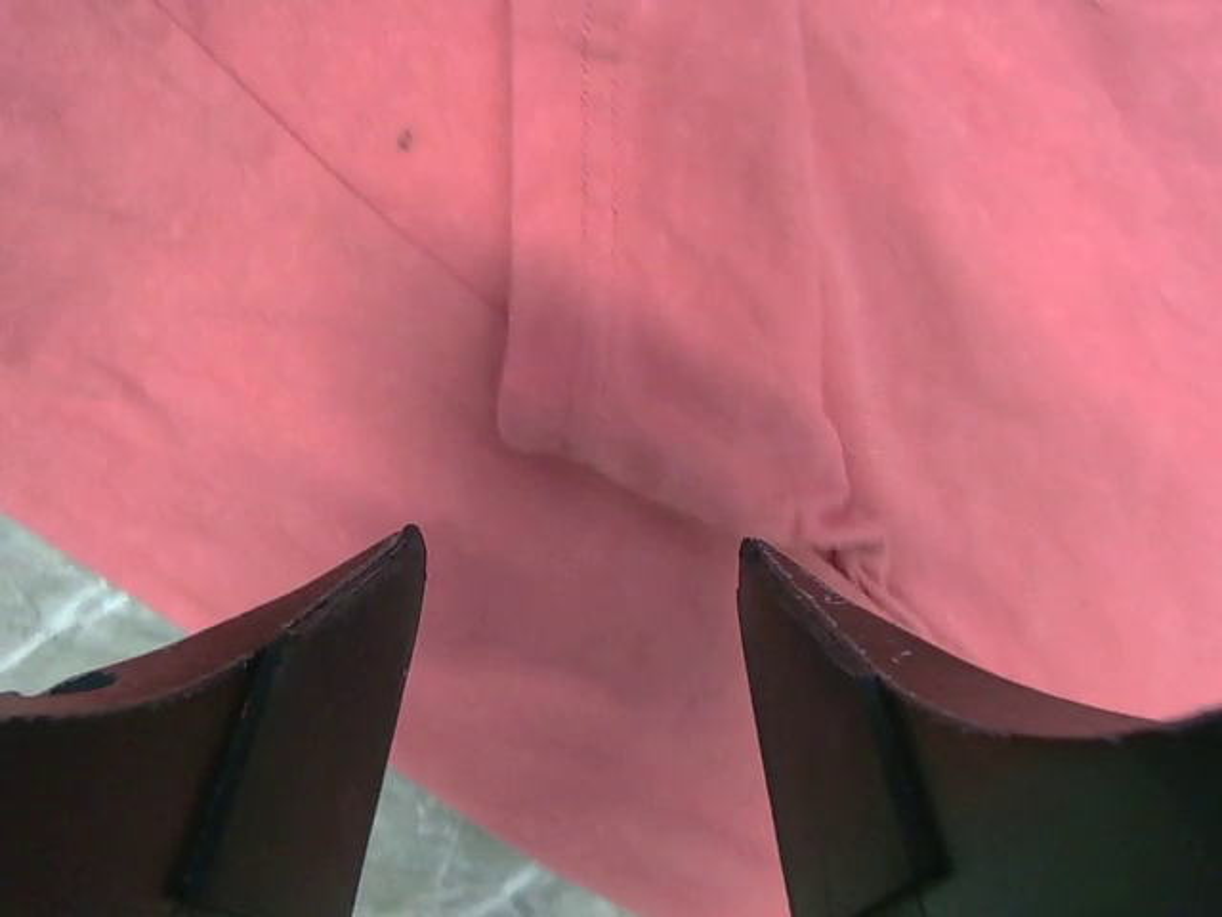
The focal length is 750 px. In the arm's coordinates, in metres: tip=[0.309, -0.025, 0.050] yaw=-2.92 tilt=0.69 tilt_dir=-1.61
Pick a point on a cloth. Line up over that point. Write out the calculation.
Cloth: at (600, 291)
Where the gripper would land: (552, 500)
Error right in the picture ≈ 0.011 m
Error up in the picture ≈ 0.051 m
Picture right, in the arm's axes = (cos(yaw), sin(yaw)) = (cos(-2.92), sin(-2.92)) = (-0.976, -0.220)
Picture up, in the arm's axes = (-sin(yaw), cos(yaw)) = (0.220, -0.976)
Move = error right × picture right + error up × picture up = 0.011 × (-0.976, -0.220) + 0.051 × (0.220, -0.976) = (0.000, -0.052) m
Goal = tip + move = (0.309, -0.025) + (0.000, -0.052) = (0.309, -0.077) m
Length of the move = √(0.000² + (-0.052)²) = 0.052 m
Lined up before the move (within 0.02 m)? 0.052 ≥ 0.02, so no
